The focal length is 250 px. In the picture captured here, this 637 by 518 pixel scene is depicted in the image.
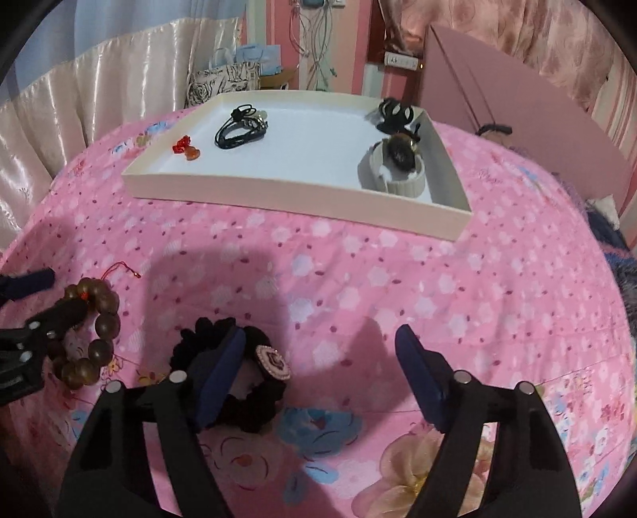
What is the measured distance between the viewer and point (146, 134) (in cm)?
27.9

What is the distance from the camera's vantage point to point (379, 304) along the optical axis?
0.150 metres

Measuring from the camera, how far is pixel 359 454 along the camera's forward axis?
9.5 centimetres

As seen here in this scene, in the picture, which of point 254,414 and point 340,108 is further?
point 340,108

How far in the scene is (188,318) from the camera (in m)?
0.137

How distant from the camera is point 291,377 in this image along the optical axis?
0.396 feet

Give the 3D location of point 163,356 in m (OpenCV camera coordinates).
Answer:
(-0.095, 0.058, 0.120)

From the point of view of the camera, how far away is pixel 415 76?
0.796 m

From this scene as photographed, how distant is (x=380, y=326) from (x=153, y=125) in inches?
16.83

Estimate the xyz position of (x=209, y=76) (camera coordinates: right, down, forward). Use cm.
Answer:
(-34.3, -57.9, 54.9)

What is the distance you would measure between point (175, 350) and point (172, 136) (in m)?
0.272

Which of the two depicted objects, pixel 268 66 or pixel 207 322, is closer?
pixel 207 322

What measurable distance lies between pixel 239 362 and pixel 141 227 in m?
0.173

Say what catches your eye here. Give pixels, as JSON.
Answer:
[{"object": "soft scrunchie", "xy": [235, 379]}]

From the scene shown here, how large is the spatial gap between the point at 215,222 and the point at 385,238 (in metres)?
0.136

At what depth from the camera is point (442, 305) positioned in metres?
0.150

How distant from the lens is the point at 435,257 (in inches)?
6.87

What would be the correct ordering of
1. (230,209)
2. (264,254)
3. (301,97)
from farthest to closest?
(301,97) → (230,209) → (264,254)
